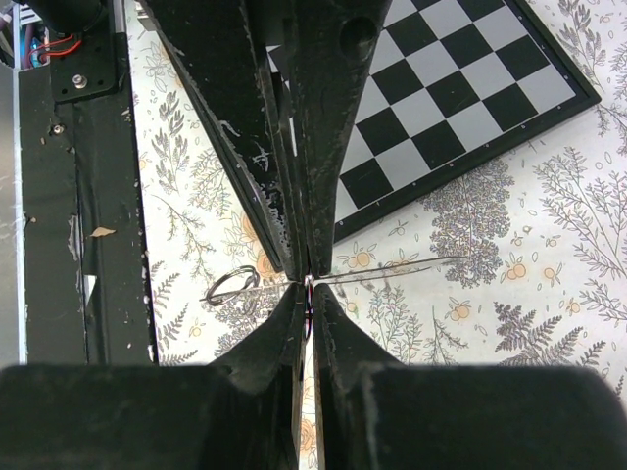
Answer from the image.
Query: Report the depth value at point (x=118, y=164). Tell me briefly.
Result: Roughly 16.5 inches from the viewpoint.
Query: Give me the range from the camera to point (x=439, y=112). Answer in a sentence.
Result: Point (x=439, y=112) sits about 14.8 inches away.
Query: Range to point (x=227, y=310)? Answer in a sentence.
Result: It's 14.9 inches away.
Query: What distance is there between point (x=118, y=164) and point (x=265, y=273)? Tell me briefly.
Result: Best guess: 7.4 inches.
Query: Next: point (x=369, y=251) or point (x=344, y=356), which is closer to the camera? Tell me briefly.
Result: Point (x=344, y=356), it seems.
